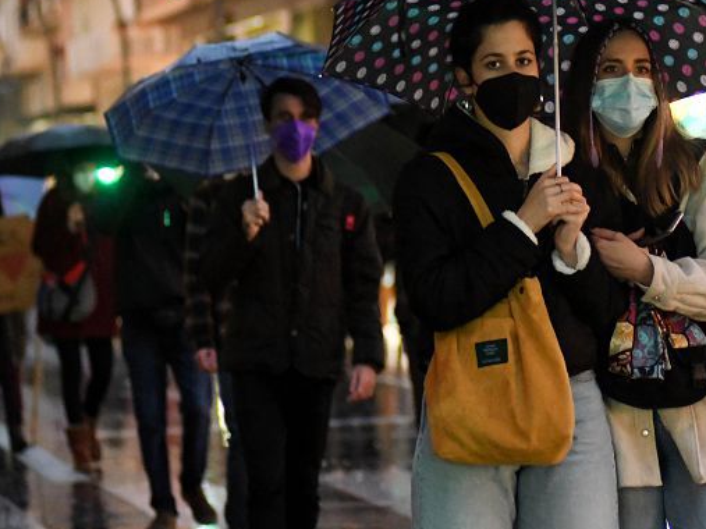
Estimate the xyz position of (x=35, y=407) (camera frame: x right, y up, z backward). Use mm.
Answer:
(-2146, -964, -17957)

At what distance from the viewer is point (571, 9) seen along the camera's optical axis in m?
6.23

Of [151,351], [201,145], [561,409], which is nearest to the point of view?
[561,409]

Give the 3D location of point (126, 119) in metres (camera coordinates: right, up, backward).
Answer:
(-0.91, 0.58, -10.66)

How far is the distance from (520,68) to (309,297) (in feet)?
11.6

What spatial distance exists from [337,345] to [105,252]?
7213mm

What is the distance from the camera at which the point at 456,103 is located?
5745 mm

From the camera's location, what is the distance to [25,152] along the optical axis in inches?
675

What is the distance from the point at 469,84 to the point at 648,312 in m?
0.61

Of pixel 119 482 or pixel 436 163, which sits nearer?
pixel 436 163

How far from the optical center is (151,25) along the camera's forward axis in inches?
3044

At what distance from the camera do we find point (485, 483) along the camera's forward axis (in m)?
5.48

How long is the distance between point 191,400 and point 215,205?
3234 mm

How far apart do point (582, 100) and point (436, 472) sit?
0.87 meters

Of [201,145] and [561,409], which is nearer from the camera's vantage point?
[561,409]

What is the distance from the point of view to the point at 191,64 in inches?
410

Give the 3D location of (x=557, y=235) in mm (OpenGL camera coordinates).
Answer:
(414, 58, -5387)

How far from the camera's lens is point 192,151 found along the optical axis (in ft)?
34.2

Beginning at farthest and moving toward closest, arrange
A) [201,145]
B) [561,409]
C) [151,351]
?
[151,351], [201,145], [561,409]

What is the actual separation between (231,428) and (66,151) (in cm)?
707

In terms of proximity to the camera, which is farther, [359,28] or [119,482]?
[119,482]

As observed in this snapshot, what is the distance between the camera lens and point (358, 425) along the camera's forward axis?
1757 centimetres

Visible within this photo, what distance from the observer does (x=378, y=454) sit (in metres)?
15.6
